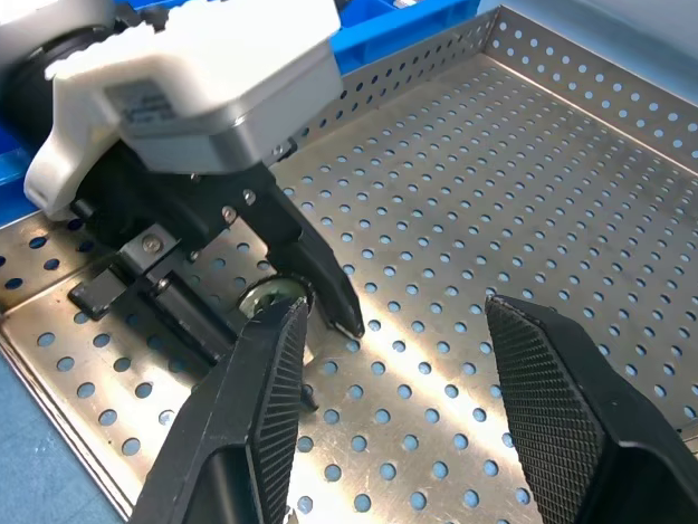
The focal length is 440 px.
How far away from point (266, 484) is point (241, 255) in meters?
0.174

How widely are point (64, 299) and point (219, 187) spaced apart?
11.0 cm

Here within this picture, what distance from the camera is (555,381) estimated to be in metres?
0.072

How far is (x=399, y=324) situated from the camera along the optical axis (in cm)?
22.4

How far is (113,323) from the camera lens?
19.7cm

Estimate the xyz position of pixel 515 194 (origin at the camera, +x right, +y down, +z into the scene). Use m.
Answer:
(0.116, -0.046, 0.306)

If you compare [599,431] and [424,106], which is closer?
[599,431]

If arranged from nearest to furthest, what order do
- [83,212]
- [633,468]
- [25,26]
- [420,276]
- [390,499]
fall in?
[633,468] → [25,26] → [83,212] → [390,499] → [420,276]

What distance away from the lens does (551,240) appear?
28.5cm

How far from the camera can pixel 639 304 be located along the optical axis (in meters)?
0.266

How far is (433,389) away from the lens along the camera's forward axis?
0.206 meters

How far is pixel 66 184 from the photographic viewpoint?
11.5cm

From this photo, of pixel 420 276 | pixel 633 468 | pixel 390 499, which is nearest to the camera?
pixel 633 468

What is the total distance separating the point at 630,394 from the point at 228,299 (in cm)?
17.8

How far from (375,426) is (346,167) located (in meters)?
0.168

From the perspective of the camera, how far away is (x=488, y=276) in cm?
25.7

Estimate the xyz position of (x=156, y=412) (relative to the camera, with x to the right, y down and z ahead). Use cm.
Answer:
(-7.8, 6.2, 17.8)

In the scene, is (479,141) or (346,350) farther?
(479,141)

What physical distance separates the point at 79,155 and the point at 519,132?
326 mm

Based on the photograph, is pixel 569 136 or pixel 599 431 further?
pixel 569 136

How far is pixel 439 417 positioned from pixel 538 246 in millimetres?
139

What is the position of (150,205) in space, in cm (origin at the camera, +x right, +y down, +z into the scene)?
(-6.0, -1.7, 13.2)

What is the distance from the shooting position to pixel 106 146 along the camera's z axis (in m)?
0.109
